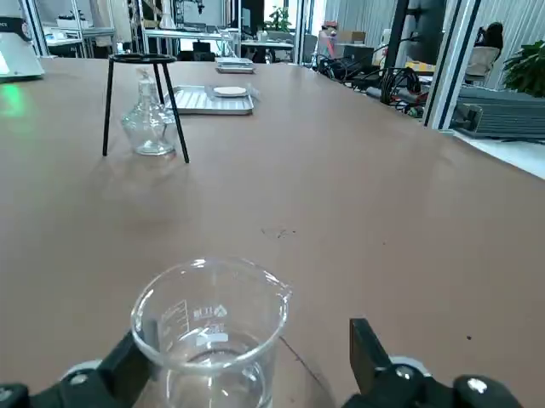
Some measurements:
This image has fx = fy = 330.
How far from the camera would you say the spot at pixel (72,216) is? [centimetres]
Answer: about 30.9 centimetres
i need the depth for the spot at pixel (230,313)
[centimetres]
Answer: about 16.0 centimetres
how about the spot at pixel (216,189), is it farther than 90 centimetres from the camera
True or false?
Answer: false
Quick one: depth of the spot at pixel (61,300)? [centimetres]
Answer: about 21.7 centimetres
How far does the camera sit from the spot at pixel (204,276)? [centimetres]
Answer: about 15.1 centimetres
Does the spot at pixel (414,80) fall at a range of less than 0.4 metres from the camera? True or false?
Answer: false
